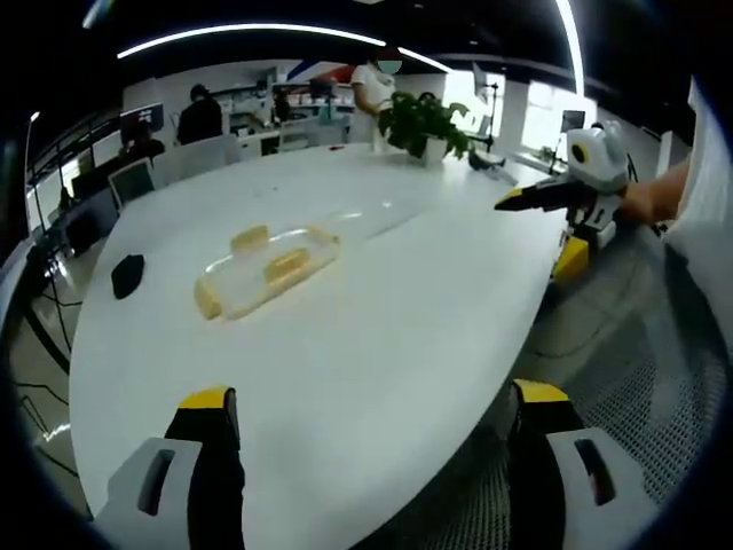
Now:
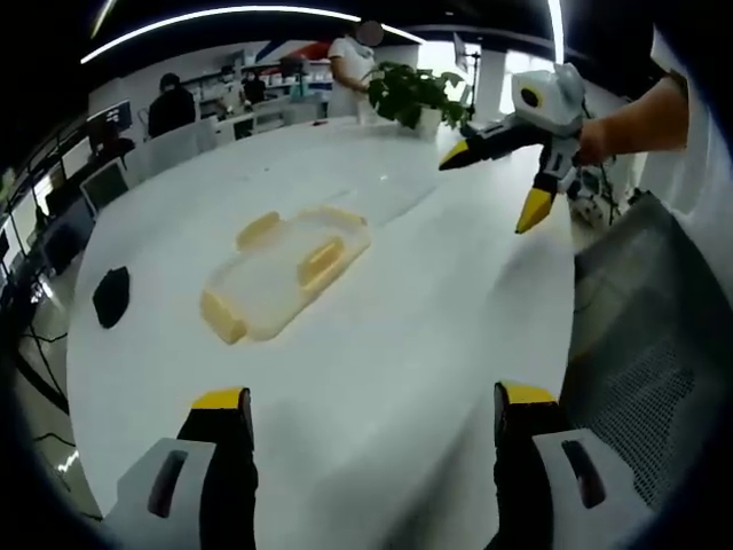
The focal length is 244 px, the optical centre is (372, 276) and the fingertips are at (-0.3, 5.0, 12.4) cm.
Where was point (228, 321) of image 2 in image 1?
[209, 302]
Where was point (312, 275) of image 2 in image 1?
[276, 275]
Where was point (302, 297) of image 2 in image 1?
[269, 291]
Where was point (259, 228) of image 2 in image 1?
[249, 236]
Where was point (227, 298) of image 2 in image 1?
[212, 285]
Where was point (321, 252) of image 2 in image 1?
[285, 259]
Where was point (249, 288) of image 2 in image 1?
[232, 281]
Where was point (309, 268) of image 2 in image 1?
[273, 270]
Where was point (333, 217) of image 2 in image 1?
[312, 233]
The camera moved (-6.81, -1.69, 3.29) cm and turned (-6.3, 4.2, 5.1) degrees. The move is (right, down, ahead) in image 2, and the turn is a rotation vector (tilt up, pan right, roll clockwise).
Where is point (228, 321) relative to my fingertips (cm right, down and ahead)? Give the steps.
In image 1: (209, 302)
Lens distortion: too large to triangulate
Estimated depth ≈ 16.9 cm
Right of the camera ≈ -11.6 cm
Down from the camera ≈ 3.6 cm
Offset = (right, down, depth) - fingertips = (-11.6, 3.6, 16.9) - (-0.3, 5.0, 12.4) = (-11.3, -1.4, 4.5) cm
Between the fingers? no
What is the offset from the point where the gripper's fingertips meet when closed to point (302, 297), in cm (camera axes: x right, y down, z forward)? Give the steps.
In image 1: (269, 291)
Lens distortion: too large to triangulate
Estimated depth ≈ 20.0 cm
Right of the camera ≈ -5.9 cm
Down from the camera ≈ 1.8 cm
Offset = (right, down, depth) - fingertips = (-5.9, 1.8, 20.0) - (-0.3, 5.0, 12.4) = (-5.6, -3.2, 7.6) cm
Between the fingers? no
